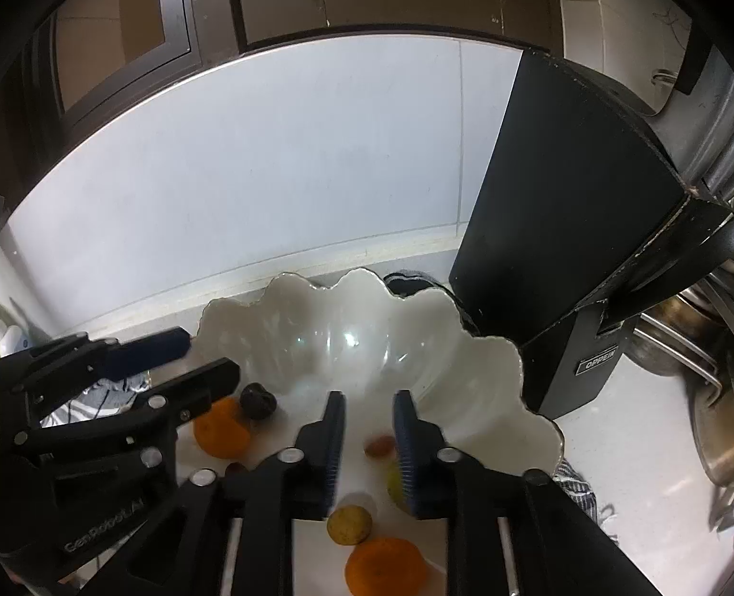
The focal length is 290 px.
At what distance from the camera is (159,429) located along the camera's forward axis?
7.2 cm

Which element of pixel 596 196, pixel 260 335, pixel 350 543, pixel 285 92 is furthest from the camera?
pixel 260 335

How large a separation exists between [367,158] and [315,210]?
64 millimetres

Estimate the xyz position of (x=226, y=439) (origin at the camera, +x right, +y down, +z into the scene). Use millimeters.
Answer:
(-95, 93, 166)

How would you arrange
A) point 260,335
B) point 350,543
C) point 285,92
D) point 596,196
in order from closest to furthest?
point 596,196 < point 350,543 < point 285,92 < point 260,335

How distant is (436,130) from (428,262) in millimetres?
129

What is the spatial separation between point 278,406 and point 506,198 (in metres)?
0.22

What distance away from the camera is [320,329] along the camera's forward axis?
23.0 centimetres

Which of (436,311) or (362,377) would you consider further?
(362,377)

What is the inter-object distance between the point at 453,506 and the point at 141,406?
10.5cm

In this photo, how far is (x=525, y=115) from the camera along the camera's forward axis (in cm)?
11.2

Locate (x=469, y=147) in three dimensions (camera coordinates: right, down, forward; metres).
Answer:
(0.090, -0.137, 0.229)

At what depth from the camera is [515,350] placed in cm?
15.5

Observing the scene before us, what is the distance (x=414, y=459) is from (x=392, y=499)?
0.328 feet

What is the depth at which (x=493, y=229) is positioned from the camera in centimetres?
17.9

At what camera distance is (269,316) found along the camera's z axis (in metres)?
0.23

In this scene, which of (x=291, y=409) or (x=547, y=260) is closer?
(x=547, y=260)

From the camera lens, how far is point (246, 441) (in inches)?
6.94

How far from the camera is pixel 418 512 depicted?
0.207ft

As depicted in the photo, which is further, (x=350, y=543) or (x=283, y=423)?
(x=283, y=423)

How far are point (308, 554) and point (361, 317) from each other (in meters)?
0.18

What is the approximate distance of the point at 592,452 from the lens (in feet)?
0.51

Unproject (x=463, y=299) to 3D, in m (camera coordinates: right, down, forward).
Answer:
(0.087, 0.000, 0.256)
